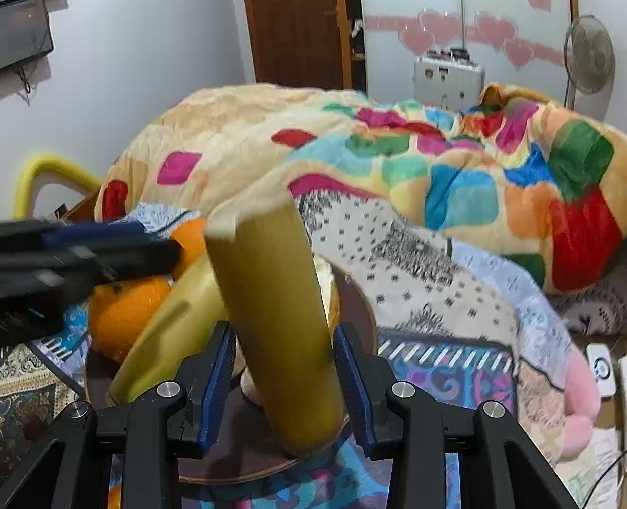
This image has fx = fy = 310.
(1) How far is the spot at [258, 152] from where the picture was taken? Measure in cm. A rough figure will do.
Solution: 52 centimeters
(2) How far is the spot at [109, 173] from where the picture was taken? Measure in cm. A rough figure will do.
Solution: 64 centimeters
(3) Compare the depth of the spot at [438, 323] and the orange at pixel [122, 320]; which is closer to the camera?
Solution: the orange at pixel [122, 320]
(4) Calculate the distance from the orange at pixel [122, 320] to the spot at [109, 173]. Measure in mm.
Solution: 669 millimeters
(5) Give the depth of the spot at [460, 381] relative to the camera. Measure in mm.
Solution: 167 millimeters
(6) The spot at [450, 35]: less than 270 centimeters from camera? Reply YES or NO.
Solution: YES
